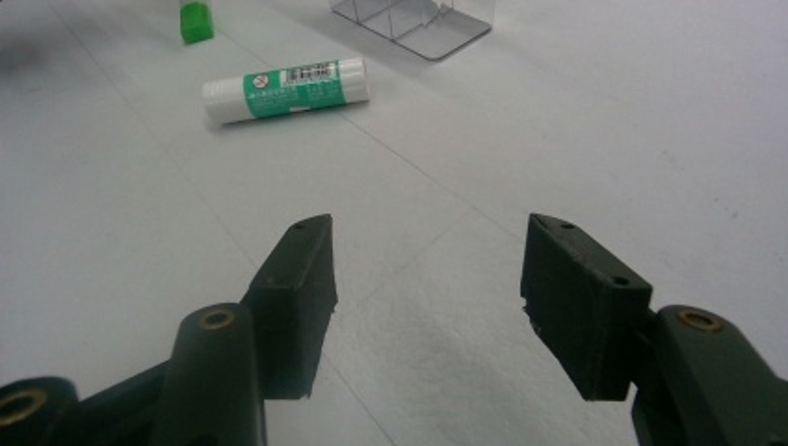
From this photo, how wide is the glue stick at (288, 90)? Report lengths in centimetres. Approx. 2.4 cm
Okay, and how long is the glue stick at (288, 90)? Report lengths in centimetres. Approx. 9.6 cm
